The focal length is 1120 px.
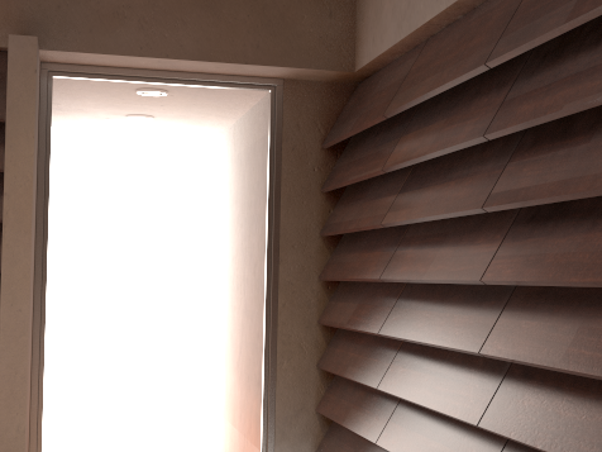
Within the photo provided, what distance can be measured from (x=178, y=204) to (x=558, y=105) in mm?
2524

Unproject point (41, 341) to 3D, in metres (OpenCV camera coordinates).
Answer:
(-1.06, 0.47, 4.63)

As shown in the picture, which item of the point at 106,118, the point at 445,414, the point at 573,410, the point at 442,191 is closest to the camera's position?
the point at 573,410

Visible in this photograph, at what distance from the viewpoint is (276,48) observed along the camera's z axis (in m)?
4.59

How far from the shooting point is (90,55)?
4.47 metres

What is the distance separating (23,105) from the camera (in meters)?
4.13

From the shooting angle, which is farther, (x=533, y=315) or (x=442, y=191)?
(x=442, y=191)

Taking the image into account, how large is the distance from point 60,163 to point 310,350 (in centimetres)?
130

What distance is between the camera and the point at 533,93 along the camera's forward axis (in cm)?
274

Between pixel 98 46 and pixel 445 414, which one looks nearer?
pixel 445 414

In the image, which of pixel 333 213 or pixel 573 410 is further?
pixel 333 213

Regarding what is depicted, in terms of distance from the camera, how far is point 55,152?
15.3 feet

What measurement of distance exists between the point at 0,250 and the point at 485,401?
2149mm

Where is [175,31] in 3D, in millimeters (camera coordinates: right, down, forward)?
(-498, -773, 4509)

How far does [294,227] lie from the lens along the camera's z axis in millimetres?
4832

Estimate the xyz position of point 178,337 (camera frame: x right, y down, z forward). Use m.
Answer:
(-0.51, 0.47, 4.74)

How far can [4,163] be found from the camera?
169 inches

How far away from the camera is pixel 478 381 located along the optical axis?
3.06 m

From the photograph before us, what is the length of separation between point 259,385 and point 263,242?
2.01ft

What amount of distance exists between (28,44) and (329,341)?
1.75 m

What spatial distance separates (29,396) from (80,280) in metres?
0.52

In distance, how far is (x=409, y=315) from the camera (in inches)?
144

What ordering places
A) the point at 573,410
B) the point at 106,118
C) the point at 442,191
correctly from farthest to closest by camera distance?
the point at 106,118 > the point at 442,191 > the point at 573,410
